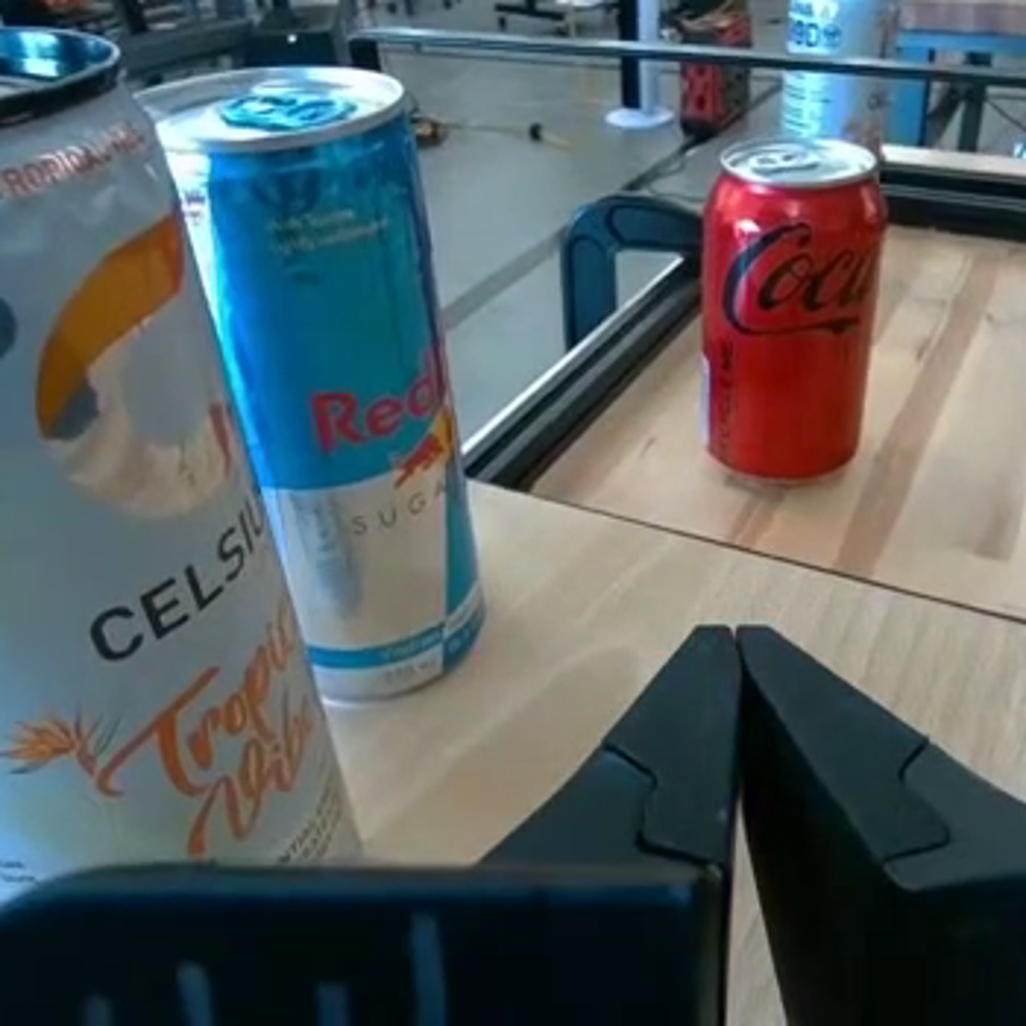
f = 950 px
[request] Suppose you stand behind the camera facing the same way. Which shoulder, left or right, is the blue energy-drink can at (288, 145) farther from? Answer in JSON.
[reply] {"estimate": "right"}
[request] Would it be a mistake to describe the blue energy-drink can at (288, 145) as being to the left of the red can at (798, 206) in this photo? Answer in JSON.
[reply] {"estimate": "no"}
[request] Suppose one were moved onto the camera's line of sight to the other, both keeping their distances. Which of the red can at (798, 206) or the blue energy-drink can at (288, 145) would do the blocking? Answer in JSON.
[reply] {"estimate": "the blue energy-drink can"}
